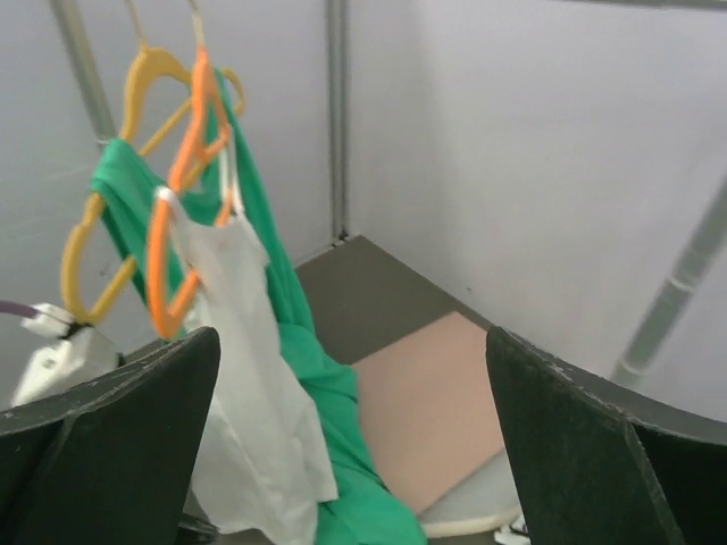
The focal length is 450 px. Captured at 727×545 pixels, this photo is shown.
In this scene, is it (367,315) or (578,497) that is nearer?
(578,497)

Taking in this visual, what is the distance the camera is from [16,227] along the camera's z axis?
59.0 cm

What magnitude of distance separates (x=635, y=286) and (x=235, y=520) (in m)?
0.565

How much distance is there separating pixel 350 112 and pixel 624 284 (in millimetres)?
551

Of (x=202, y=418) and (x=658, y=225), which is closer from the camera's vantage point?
(x=202, y=418)

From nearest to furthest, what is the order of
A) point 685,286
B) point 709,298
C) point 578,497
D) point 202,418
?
point 578,497, point 202,418, point 685,286, point 709,298

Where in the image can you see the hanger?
[200, 114]

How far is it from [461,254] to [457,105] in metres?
0.254

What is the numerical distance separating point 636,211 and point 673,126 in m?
0.103

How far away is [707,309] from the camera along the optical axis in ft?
1.700

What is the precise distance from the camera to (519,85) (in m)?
0.573

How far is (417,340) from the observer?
75.1 cm

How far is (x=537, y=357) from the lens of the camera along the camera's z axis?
11.3 cm

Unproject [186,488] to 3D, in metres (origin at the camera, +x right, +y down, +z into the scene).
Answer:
(-0.049, 0.058, 0.121)

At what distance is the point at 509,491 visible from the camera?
0.563 metres

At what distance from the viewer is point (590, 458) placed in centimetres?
8.3

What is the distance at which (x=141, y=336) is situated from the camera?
0.807 meters

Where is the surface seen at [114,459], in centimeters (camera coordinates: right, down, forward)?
(-4.8, 3.5, 8.4)
